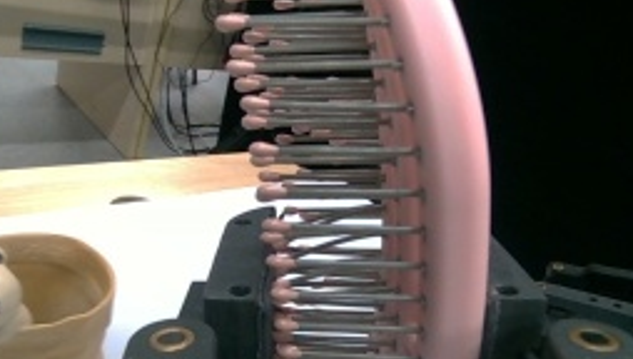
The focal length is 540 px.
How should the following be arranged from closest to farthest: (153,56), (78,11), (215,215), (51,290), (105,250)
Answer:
1. (51,290)
2. (105,250)
3. (215,215)
4. (78,11)
5. (153,56)

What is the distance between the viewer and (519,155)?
1.225 meters

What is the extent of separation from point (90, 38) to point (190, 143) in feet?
1.715

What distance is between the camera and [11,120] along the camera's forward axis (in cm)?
169.6

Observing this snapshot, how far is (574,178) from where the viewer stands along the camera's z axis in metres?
1.132

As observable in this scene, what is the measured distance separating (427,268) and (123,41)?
162.1 centimetres

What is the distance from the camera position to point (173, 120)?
191.4cm

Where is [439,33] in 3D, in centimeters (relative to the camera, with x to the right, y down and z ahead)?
(1.6, -1.9, 7.3)

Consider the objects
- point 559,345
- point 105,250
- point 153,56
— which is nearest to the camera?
point 559,345

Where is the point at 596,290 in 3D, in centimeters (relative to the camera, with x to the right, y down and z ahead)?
(13.2, 5.3, 25.7)

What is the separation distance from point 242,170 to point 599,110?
0.793 meters

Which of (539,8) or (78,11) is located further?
(78,11)

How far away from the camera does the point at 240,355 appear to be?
79 mm

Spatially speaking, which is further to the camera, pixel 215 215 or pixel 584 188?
pixel 584 188

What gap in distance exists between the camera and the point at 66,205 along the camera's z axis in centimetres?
44.6

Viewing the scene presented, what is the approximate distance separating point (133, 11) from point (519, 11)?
0.991 meters

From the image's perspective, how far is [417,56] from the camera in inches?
2.86

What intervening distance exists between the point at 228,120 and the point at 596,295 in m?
1.401

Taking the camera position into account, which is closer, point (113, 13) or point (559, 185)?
point (559, 185)

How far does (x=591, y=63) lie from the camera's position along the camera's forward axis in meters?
1.086

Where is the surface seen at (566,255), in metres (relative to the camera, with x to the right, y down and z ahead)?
(0.528, 0.163, 1.157)

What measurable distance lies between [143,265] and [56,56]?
1248 millimetres

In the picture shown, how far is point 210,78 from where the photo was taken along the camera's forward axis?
219.1 centimetres
